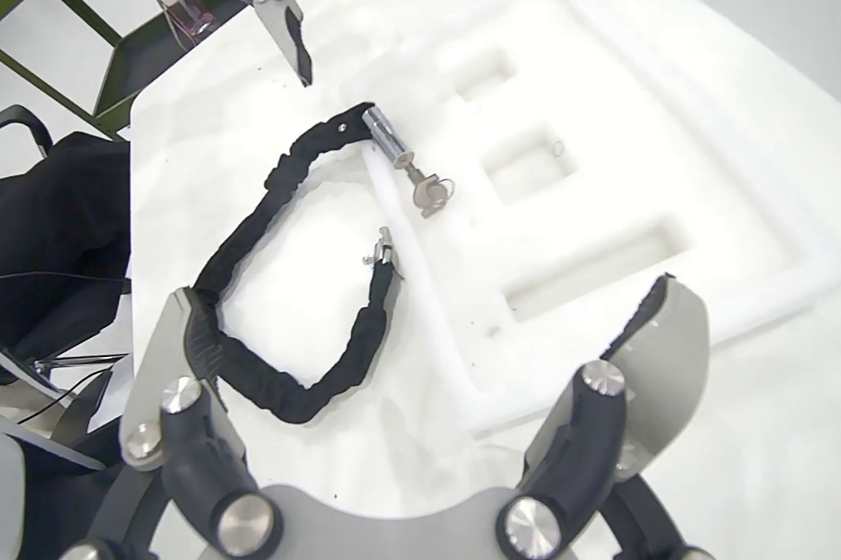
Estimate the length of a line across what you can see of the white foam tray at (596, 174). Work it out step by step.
Actual size: about 21.8 cm
Opposite edges: (398, 252), (725, 118)
Size in the image = sqrt((725 - 398)^2 + (252 - 118)^2) = 353 px
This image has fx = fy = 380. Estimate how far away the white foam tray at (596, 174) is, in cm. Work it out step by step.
Distance from the camera = focal length * actual size / size in the image = 380 * 21.8 / 353 = 23.5 cm
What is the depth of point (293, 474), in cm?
27.6
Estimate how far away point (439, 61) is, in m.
0.311
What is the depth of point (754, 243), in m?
0.182
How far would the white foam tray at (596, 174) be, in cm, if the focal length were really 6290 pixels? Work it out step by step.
Distance from the camera = focal length * actual size / size in the image = 6290 * 21.8 / 353 = 388.4 cm
